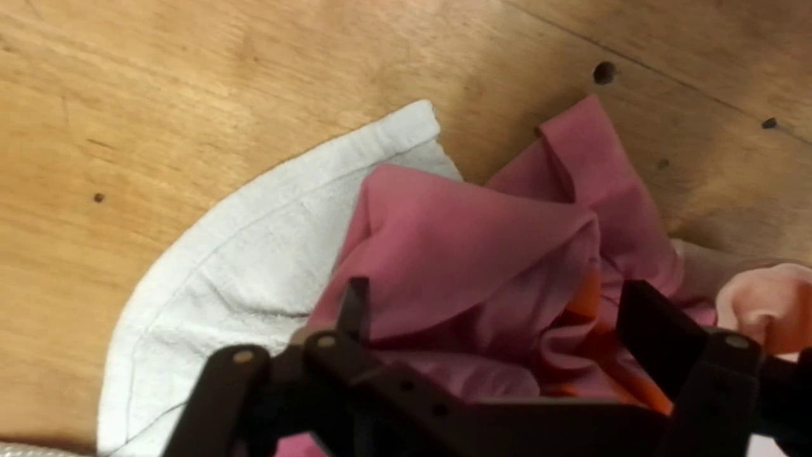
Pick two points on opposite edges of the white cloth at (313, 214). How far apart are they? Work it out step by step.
Real span ~ 22.6 cm
Edge pixels: (98, 420), (429, 103)
Span in the image = sqrt((429 - 98)**2 + (420 - 103)**2) = 458 px
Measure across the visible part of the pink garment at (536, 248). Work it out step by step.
Real span ~ 14.1 cm
Edge pixels: (345, 240), (676, 255)
Span in the image = sqrt((676 - 345)**2 + (255 - 240)**2) = 331 px
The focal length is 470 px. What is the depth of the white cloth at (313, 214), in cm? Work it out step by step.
Depth = focal length * real span / span in the image = 470 * 22.6 / 458 = 23.2 cm
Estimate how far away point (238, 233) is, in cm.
21.3
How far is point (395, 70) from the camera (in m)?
0.195
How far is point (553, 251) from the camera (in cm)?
18.0
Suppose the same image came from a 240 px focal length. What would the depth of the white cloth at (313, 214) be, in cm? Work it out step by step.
Depth = focal length * real span / span in the image = 240 * 22.6 / 458 = 11.8 cm
